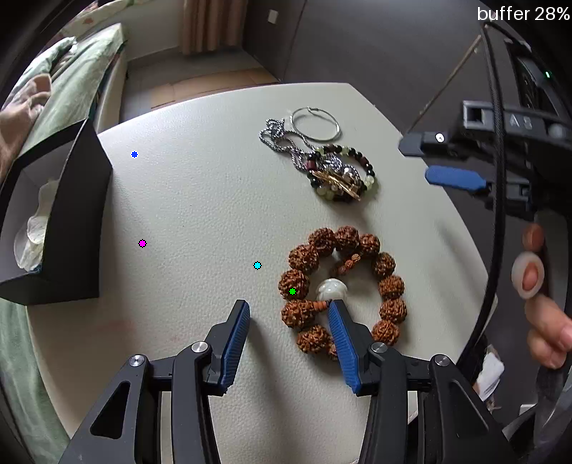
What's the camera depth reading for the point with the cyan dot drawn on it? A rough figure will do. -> Around 14 centimeters.
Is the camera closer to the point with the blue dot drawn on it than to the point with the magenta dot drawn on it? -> No.
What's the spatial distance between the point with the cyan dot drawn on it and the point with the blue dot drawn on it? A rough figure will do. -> Around 15 centimeters.
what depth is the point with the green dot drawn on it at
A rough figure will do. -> Around 12 centimeters.
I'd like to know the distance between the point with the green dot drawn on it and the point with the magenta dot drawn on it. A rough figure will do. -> Around 10 centimeters.
